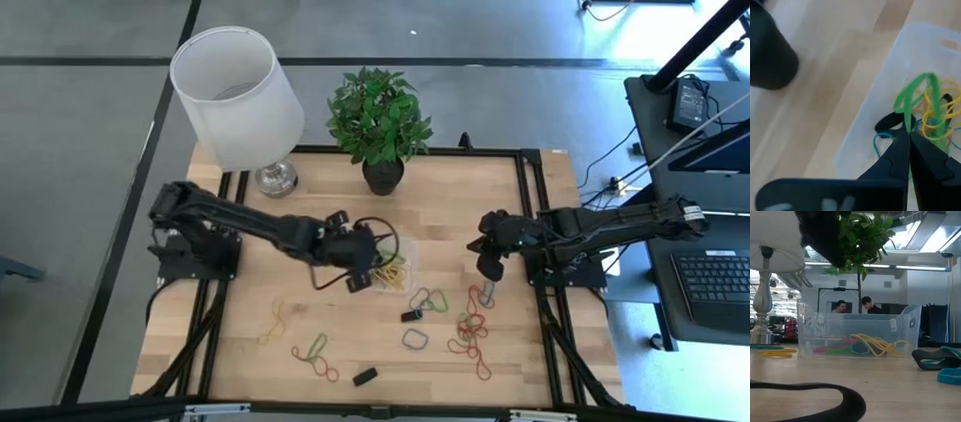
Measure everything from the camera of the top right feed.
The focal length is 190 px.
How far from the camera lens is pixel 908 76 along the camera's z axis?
0.928 feet

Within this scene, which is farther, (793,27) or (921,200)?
(793,27)

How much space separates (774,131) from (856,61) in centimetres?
17.5

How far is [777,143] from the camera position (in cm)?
32.2

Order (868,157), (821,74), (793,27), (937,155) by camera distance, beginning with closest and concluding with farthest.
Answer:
(937,155), (868,157), (821,74), (793,27)

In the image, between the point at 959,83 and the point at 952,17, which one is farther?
the point at 952,17

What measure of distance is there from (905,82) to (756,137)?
0.26 m

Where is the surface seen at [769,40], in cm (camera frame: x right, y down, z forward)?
(-10.9, -8.4, 26.4)

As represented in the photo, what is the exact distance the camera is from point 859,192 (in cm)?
3.5

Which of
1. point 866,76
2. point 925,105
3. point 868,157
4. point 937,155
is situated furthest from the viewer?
point 866,76

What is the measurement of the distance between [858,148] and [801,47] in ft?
0.69

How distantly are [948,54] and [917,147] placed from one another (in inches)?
9.60

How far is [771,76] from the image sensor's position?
0.30 meters

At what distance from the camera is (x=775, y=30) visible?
0.900 ft

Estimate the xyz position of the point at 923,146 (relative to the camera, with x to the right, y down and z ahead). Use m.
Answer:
(0.030, 0.018, 0.080)

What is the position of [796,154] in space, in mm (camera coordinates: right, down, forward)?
(-88, 75, 307)

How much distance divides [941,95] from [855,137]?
140 millimetres

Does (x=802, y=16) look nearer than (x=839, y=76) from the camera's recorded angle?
No

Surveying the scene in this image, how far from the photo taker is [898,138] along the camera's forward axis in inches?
3.60

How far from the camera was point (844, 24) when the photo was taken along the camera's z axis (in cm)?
34.6

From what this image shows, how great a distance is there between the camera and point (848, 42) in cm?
33.3

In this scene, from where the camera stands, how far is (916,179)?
8.1 cm
